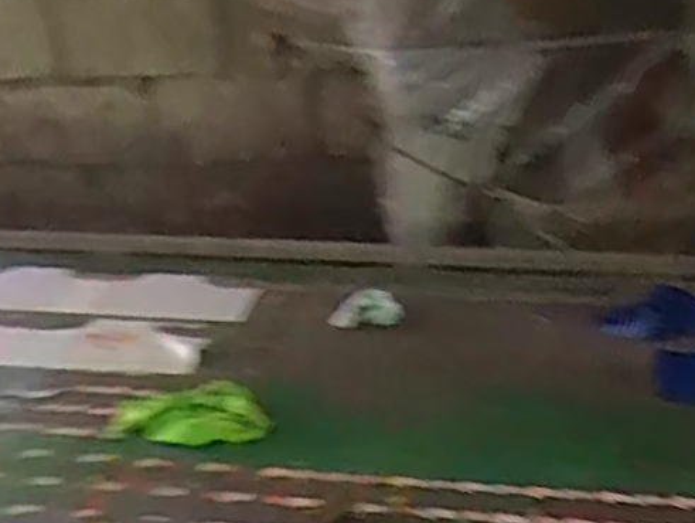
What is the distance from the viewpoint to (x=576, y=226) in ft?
6.605

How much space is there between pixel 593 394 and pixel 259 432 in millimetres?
485

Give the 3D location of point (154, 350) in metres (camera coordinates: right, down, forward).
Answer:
(-0.306, 0.142, 1.321)

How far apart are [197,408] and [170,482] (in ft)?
0.448

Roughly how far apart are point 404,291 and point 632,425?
404 millimetres

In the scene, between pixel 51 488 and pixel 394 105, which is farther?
pixel 394 105

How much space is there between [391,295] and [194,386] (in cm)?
35.5

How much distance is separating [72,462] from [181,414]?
146 mm

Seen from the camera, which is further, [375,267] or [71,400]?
[375,267]

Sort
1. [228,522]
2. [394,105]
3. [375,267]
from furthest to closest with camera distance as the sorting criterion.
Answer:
[394,105] → [375,267] → [228,522]

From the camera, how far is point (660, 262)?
5.095 feet

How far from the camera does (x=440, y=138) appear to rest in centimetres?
183.6

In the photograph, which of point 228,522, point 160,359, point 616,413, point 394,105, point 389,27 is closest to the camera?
point 228,522

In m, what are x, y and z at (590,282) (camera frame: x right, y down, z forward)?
(0.457, 0.040, 1.551)

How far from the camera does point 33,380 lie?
4.077 feet

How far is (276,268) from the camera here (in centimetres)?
167.6

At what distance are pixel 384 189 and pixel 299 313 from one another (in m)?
0.764

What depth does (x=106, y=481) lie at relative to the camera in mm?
989

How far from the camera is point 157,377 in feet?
4.050

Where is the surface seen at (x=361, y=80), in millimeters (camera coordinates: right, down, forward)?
(35, -449, 2062)

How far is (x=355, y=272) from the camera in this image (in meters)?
1.612

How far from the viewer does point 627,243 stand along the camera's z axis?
2075mm

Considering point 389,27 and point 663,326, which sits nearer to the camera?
point 663,326
